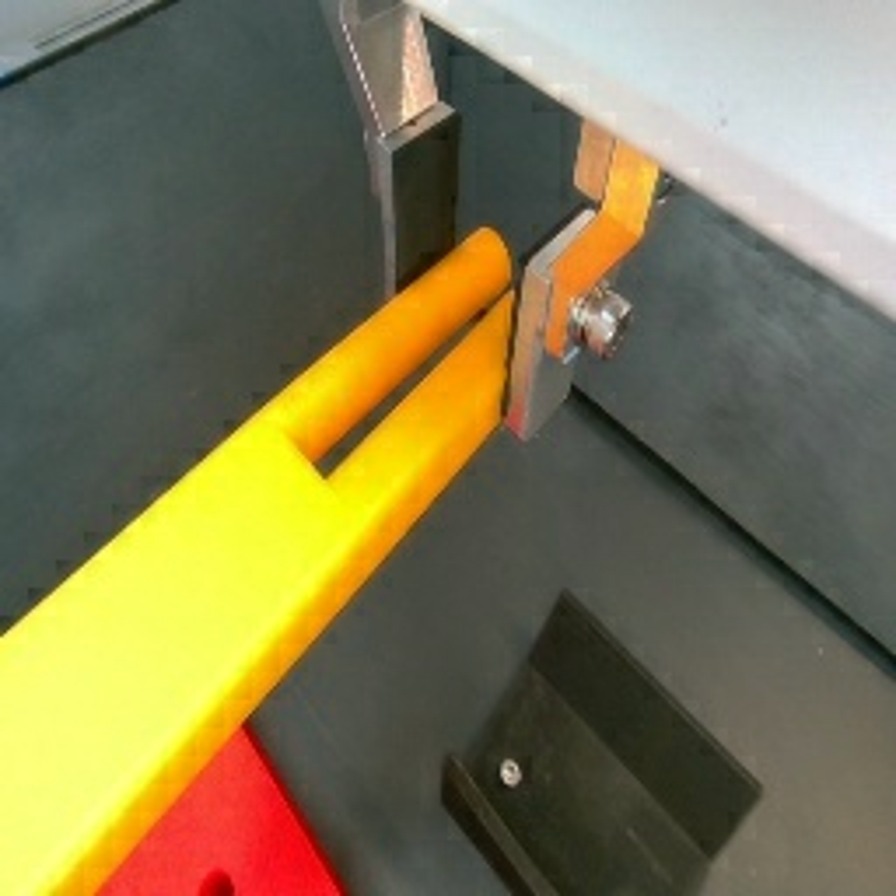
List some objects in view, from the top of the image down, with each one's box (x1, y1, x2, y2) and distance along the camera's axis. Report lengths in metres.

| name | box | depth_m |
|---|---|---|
| yellow plastic bar | [262, 228, 511, 462] | 0.131 |
| yellow plastic bar | [0, 298, 511, 896] | 0.089 |
| black metal bracket | [441, 595, 760, 896] | 0.295 |
| red plastic block | [98, 732, 340, 896] | 0.245 |

